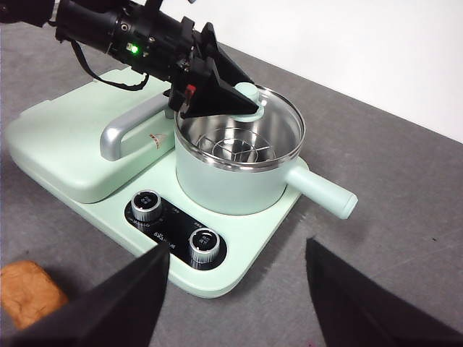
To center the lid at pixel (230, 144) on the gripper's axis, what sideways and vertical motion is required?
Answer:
Left 1.0cm / down 5.4cm
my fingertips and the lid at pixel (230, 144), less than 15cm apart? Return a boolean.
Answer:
False
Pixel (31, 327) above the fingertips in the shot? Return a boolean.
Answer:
False
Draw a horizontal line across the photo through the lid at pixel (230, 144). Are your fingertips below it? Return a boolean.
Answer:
True
